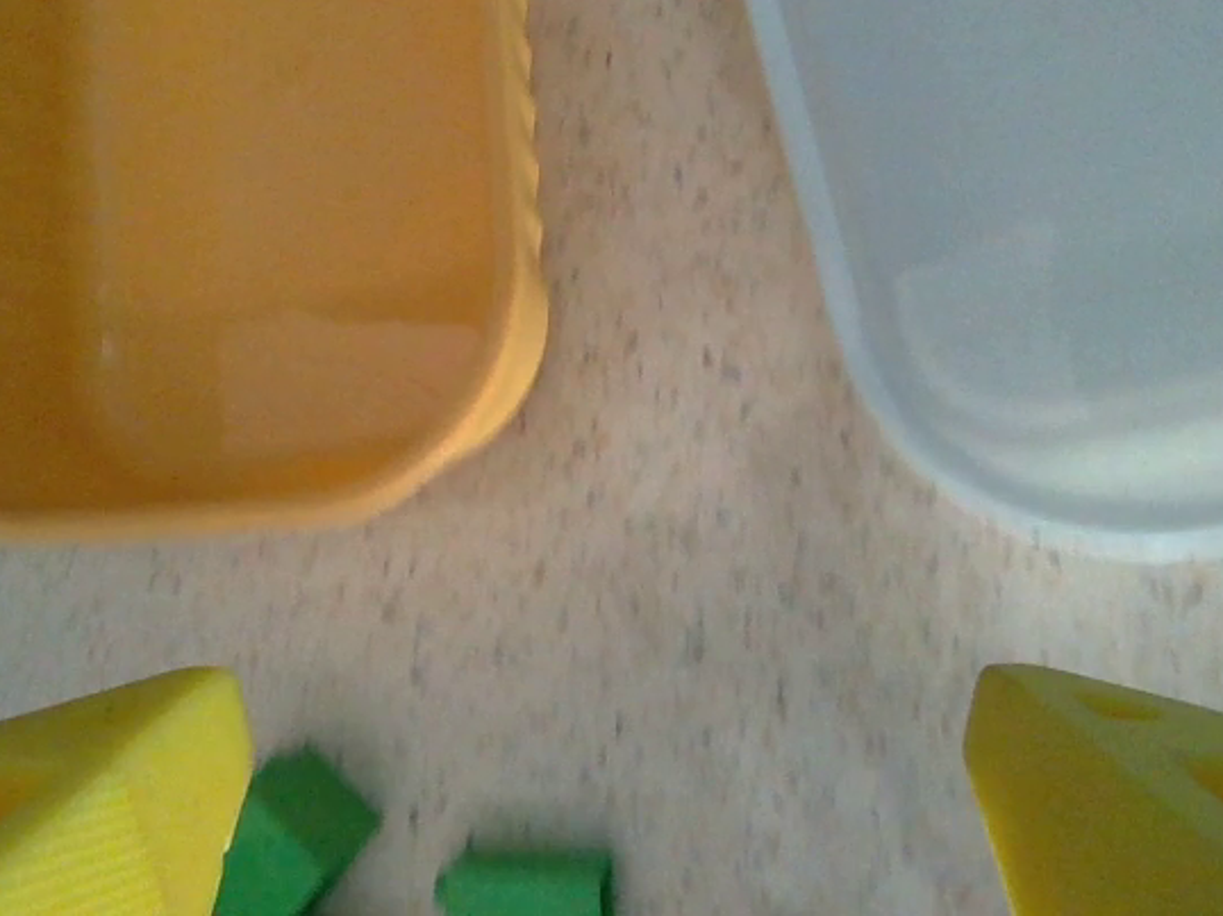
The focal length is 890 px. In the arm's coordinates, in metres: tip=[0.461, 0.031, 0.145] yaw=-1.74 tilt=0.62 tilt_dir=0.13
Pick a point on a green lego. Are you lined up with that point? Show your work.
Green lego: pixel (489, 883)
Going straight down, the gripper lands at: (715, 587)
Gap right in the image ≈ -0.053 m
Gap up in the image ≈ -0.068 m
Image right, in the arm's axes = (cos(yaw), sin(yaw)) = (cos(-1.74), sin(-1.74)) = (-0.168, -0.986)
Image up, in the arm's axes = (-sin(yaw), cos(yaw)) = (0.986, -0.168)
Move = gap right * image right + gap up * image up = -0.053 * (-0.168, -0.986) + (-0.068) * (0.986, -0.168) = (-0.058, 0.064) m
Goal = tip + move = (0.461, 0.031) + (-0.058, 0.064) = (0.403, 0.095) m
Length of the move = sqrt((-0.058)^2 + 0.064^2) = 0.086 m
Lined up (within 0.02 m)? 0.086 >= 0.02, so no
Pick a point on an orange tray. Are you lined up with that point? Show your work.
Orange tray: pixel (203, 235)
Going straight down, the gripper lands at: (715, 587)
Gap right in the image ≈ -0.142 m
Gap up in the image ≈ 0.099 m
Image right, in the arm's axes = (cos(yaw), sin(yaw)) = (cos(-1.74), sin(-1.74)) = (-0.168, -0.986)
Image up, in the arm's axes = (-sin(yaw), cos(yaw)) = (0.986, -0.168)
Move = gap right * image right + gap up * image up = -0.142 * (-0.168, -0.986) + 0.099 * (0.986, -0.168) = (0.121, 0.123) m
Goal = tip + move = (0.461, 0.031) + (0.121, 0.123) = (0.582, 0.154) m
Length of the move = sqrt(0.121^2 + 0.123^2) = 0.173 m
Lined up (within 0.02 m)? 0.173 >= 0.02, so no
